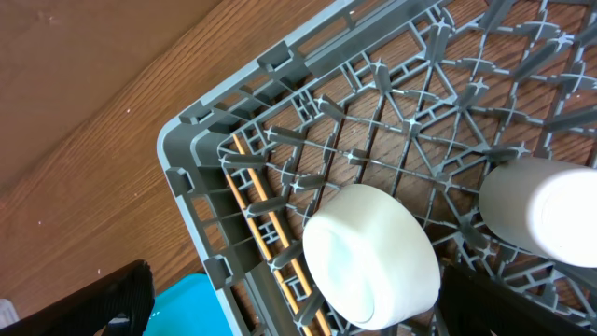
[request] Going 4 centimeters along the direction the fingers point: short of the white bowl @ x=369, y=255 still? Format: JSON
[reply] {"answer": true}
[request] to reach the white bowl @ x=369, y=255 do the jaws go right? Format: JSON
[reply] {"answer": true}
